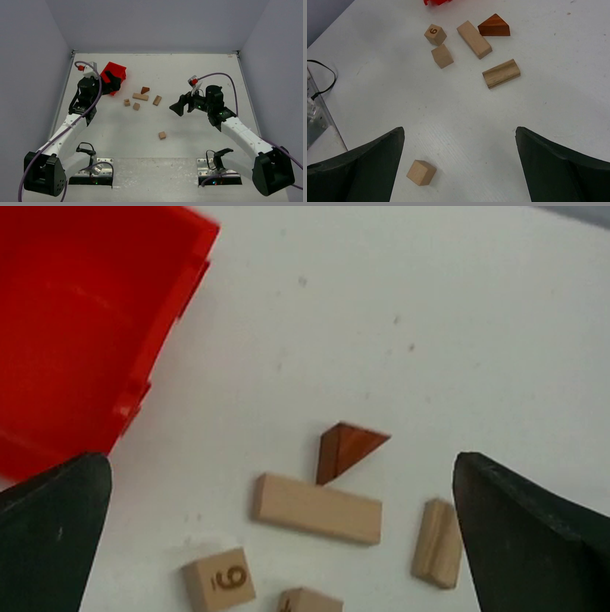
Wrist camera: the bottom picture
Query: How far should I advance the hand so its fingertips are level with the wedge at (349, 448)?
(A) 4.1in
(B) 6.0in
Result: B
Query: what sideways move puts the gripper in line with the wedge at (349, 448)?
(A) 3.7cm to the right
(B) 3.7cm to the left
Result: A
